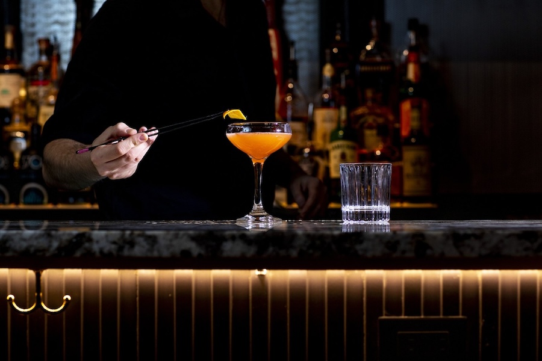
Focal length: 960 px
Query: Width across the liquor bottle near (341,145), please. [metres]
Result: 0.07 m
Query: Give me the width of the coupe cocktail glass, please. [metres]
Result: 0.08 m
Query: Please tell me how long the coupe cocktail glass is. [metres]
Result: 0.15 m
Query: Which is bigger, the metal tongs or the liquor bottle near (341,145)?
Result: the liquor bottle
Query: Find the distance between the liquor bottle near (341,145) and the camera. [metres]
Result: 2.22 m
